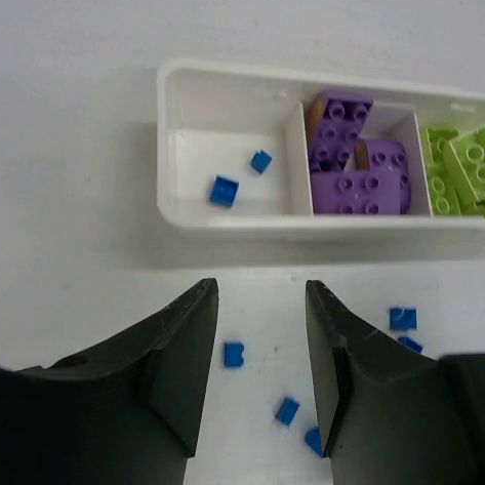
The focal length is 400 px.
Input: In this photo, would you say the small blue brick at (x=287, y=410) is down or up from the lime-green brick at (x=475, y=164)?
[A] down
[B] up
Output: A
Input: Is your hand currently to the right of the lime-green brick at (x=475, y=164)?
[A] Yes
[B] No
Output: B
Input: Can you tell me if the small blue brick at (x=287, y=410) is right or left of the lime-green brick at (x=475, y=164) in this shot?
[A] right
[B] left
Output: B
